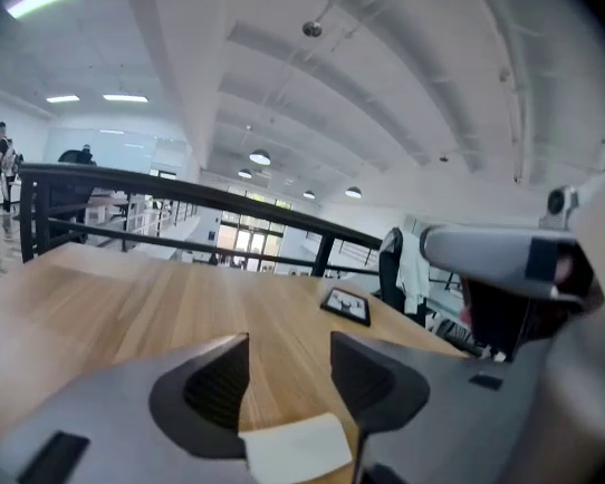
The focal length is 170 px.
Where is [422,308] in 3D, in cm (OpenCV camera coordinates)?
(70.5, 37.7, 83.7)

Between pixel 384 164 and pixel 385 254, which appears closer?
pixel 385 254

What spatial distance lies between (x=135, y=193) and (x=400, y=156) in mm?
5594

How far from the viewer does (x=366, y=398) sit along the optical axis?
61 millimetres

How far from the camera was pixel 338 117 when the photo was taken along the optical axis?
3505 mm

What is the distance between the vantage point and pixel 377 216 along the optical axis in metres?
5.410

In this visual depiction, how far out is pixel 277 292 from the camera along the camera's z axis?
0.491 metres

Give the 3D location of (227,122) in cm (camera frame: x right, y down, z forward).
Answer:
(-212.7, -354.8, 407.6)

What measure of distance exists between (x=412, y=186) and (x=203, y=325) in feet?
18.881

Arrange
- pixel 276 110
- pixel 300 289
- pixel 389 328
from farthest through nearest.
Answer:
pixel 276 110
pixel 300 289
pixel 389 328

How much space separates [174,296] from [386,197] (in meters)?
5.922

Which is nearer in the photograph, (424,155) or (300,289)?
(300,289)

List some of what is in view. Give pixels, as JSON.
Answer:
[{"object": "case", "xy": [295, 451]}]

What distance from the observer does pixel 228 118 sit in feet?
12.897

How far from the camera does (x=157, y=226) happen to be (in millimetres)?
2350

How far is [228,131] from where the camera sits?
4.453 metres

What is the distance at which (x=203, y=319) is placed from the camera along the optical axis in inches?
10.70

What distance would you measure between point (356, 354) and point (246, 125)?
5633 millimetres
